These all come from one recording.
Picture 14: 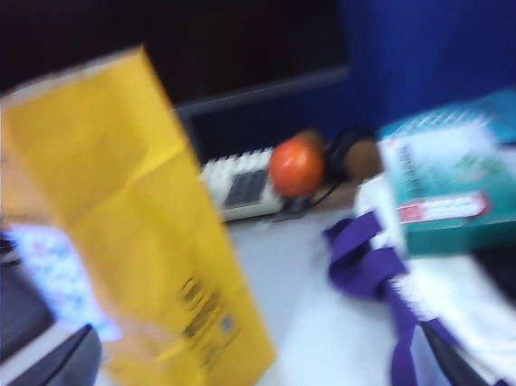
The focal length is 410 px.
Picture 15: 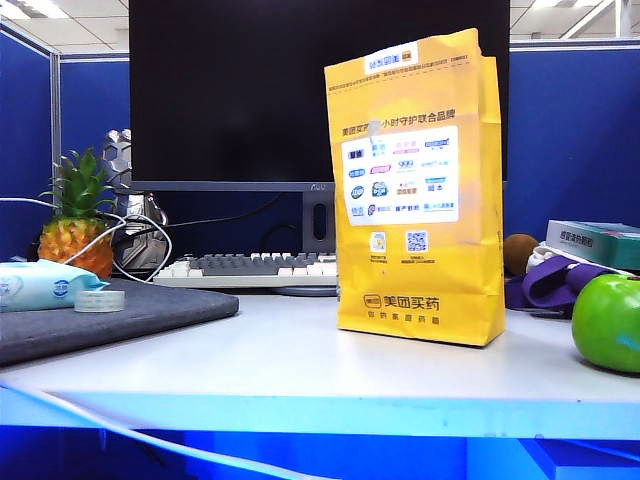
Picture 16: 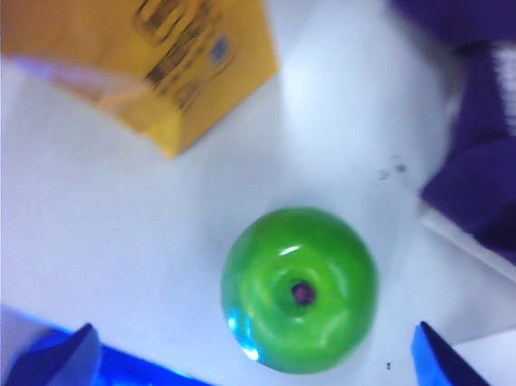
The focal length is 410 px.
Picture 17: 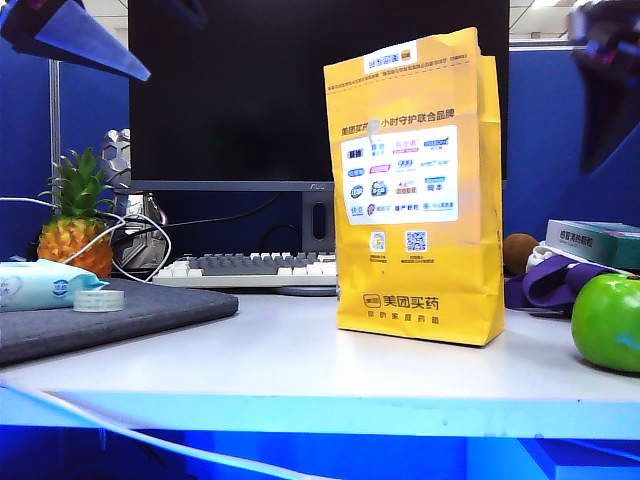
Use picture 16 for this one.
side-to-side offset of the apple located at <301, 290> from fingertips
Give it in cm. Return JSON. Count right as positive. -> {"right_cm": 1.0}
